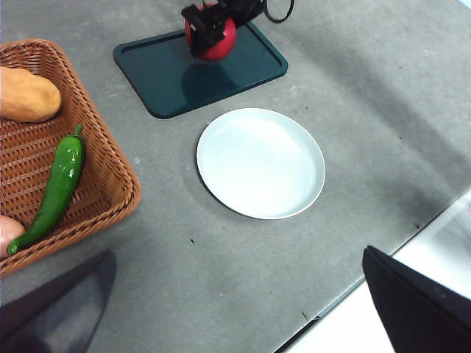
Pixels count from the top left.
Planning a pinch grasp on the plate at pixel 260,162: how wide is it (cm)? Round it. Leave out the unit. 18
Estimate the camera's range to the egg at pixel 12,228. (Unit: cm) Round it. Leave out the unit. 34
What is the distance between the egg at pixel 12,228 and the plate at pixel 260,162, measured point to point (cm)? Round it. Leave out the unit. 31
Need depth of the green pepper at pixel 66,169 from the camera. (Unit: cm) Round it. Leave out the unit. 39
